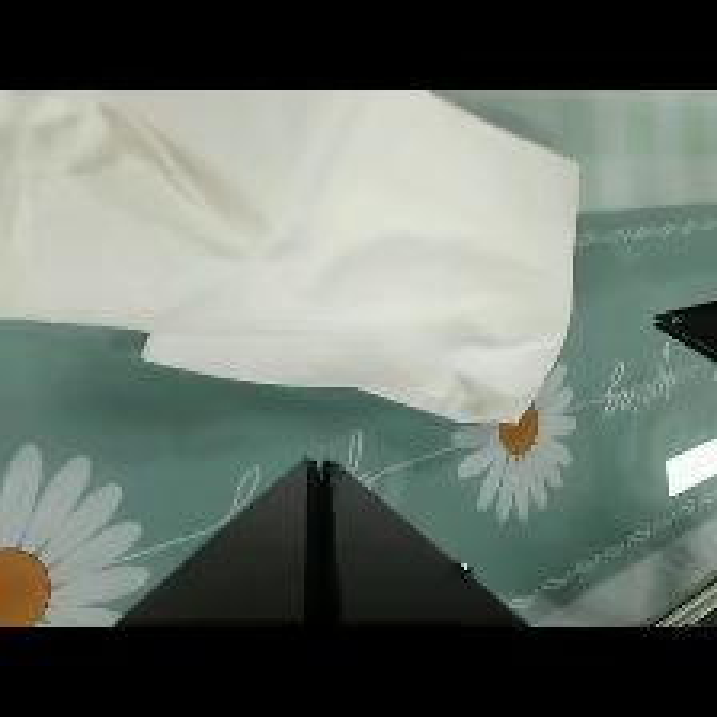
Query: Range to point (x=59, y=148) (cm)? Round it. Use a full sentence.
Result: Point (x=59, y=148) is at a depth of 31 centimeters.
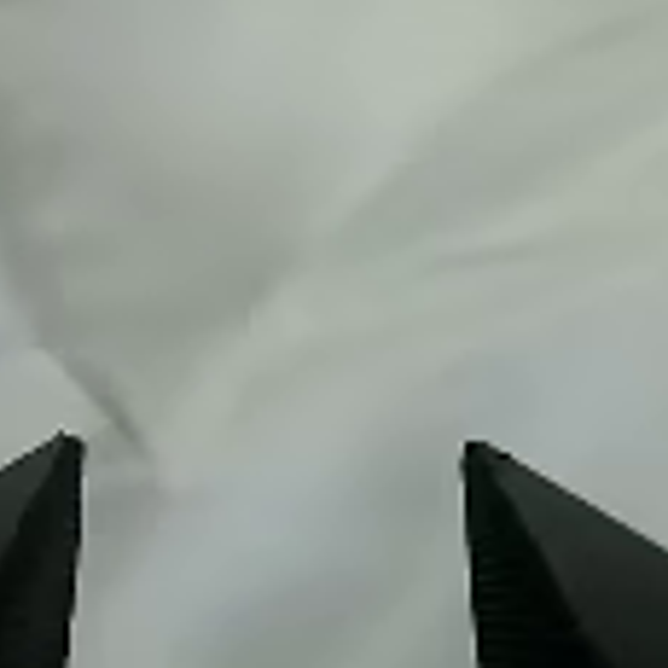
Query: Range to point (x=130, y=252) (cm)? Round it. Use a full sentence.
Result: Point (x=130, y=252) is at a depth of 20 centimeters.
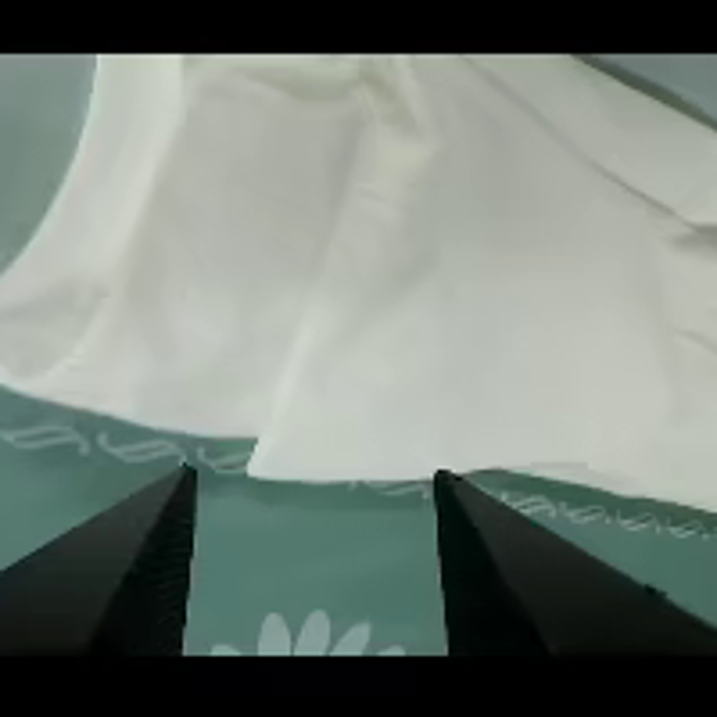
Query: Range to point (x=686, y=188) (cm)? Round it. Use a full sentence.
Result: Point (x=686, y=188) is at a depth of 39 centimeters.
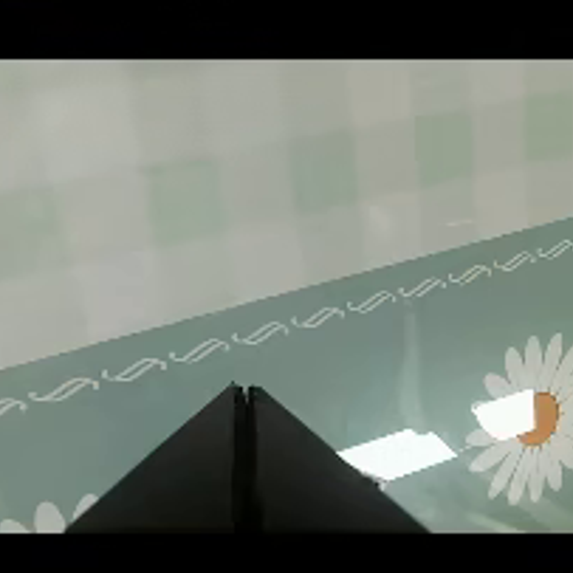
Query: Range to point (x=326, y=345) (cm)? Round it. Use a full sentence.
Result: Point (x=326, y=345) is at a depth of 38 centimeters.
